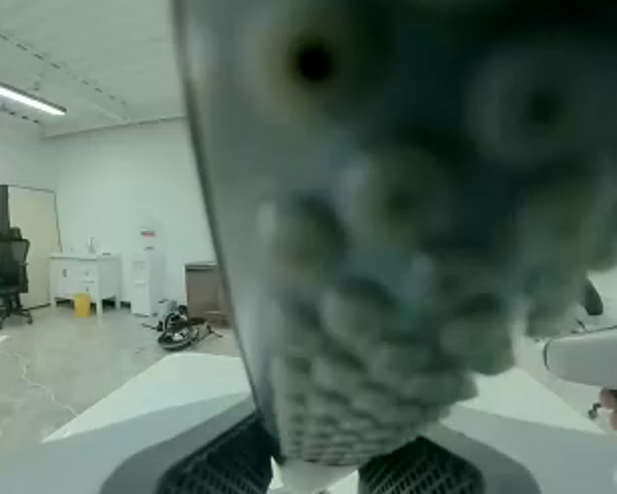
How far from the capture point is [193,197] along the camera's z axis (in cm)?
376.8

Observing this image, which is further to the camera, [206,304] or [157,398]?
[206,304]

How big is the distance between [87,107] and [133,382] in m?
4.34

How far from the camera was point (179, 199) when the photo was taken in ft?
12.39

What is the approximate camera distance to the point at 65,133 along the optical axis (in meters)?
3.80

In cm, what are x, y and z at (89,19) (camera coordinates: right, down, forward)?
(-176.9, -184.4, 179.4)

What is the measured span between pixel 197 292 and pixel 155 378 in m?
2.30

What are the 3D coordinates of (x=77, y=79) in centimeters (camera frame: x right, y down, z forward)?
(-256.6, -186.6, 264.8)

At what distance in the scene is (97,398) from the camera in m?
1.62

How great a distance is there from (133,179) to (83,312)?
1892 millimetres

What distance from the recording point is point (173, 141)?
12.374ft

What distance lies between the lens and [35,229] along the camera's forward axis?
11.487 feet

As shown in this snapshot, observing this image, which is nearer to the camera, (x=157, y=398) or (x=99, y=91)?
(x=157, y=398)

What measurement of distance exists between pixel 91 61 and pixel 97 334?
2801mm

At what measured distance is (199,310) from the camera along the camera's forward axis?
3.21 metres

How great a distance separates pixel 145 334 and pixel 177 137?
8.334ft

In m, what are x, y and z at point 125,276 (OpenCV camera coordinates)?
(-2.531, 0.404, 3.838)

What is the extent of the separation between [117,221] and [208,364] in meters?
3.60

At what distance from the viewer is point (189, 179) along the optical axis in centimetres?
376.7

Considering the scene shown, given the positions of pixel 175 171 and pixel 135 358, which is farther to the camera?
pixel 175 171

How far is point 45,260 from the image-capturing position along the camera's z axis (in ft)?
11.88

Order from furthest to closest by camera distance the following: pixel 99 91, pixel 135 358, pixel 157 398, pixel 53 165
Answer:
pixel 53 165 > pixel 99 91 > pixel 135 358 > pixel 157 398

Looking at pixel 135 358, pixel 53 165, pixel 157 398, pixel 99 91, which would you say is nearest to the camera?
pixel 157 398
